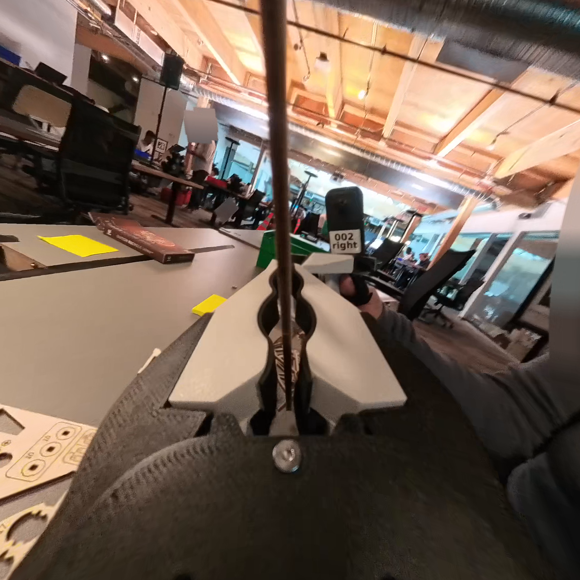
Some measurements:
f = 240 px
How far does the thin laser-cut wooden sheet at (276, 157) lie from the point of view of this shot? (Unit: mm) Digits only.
59
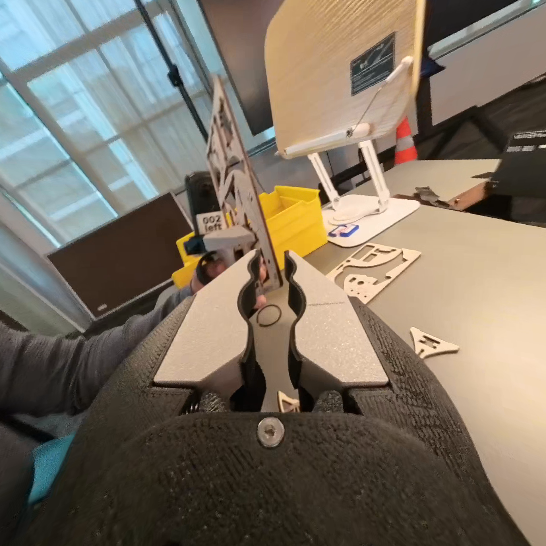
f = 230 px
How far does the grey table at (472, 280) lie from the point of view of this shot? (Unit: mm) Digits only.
247
